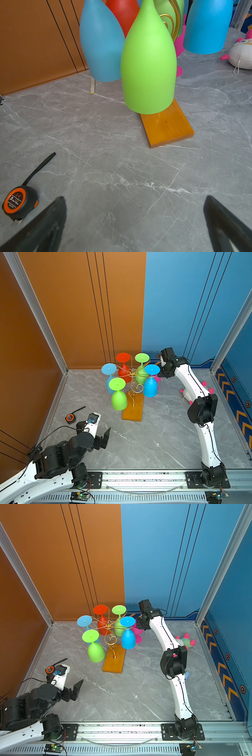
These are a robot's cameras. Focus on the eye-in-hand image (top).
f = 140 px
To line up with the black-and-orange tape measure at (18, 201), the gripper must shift left.
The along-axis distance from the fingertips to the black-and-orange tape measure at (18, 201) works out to 5 inches.
